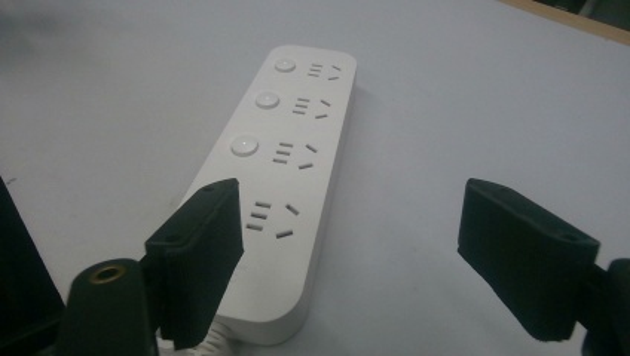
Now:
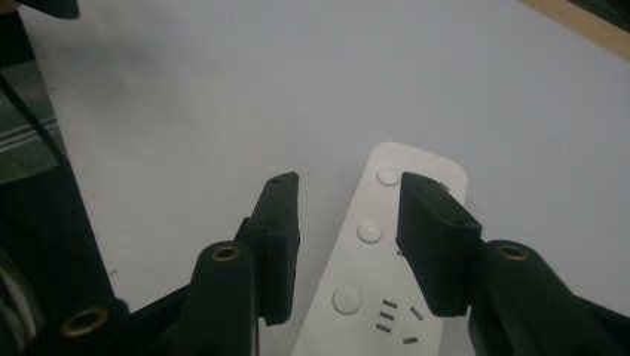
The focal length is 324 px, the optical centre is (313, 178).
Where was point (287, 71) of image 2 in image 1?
[199, 25]
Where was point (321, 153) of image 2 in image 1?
[232, 76]
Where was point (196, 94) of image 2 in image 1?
[109, 46]
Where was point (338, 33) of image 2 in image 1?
out of view
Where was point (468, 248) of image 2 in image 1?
on the gripper
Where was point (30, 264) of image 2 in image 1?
out of view
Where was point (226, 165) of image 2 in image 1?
[138, 92]
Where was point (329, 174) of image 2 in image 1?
[239, 89]
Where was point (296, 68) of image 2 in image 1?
[208, 23]
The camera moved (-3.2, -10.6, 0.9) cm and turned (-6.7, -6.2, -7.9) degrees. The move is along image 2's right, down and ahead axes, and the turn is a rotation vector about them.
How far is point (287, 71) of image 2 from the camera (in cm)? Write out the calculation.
In image 1: (199, 25)
Lens distortion: small
With the camera's turn undone = (199, 25) rotated by (6.7, 6.2, 7.9) degrees = (256, -32)
Disparity in y = -32 - 71 = -103 px
Pixels from centre = -32 - 178 = -210 px
Depth = (focal length * move down - pixels from centre * move ahead) / disparity = (324 * (-10.6) - (-210) * 0.9) / (-103) = (-3434.4 - (-189)) / (-103) = -3245.4 / (-103) = 31.5 cm
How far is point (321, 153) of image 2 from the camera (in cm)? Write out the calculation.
In image 1: (232, 76)
Lens distortion: small
With the camera's turn undone = (232, 76) rotated by (6.7, 6.2, 7.9) degrees = (283, 27)
Disparity in y = 27 - 153 = -126 px
Pixels from centre = 27 - 178 = -151 px
Depth = (focal length * move down - pixels from centre * move ahead) / disparity = (324 * (-10.6) - (-151) * 0.9) / (-126) = (-3434.4 - (-135.9)) / (-126) = -3298.5 / (-126) = 26.2 cm
